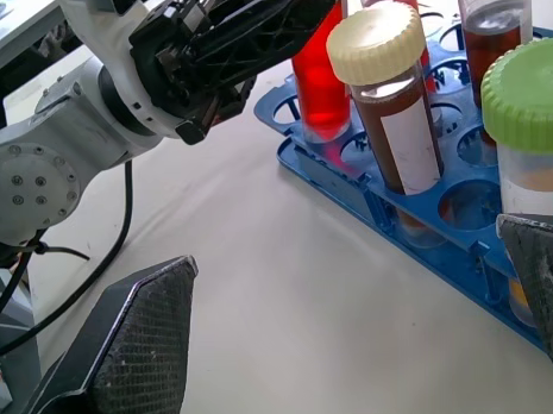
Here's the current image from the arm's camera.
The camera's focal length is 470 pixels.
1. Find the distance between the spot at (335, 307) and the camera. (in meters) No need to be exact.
Estimated at 0.24 m.
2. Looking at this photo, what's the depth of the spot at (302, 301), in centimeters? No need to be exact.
I'd estimate 25 cm.
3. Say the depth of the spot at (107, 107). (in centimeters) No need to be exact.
About 26 cm from the camera.
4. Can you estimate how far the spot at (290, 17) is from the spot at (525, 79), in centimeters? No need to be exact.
Roughly 11 cm.
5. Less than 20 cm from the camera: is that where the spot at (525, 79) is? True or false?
true
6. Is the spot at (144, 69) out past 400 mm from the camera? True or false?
false
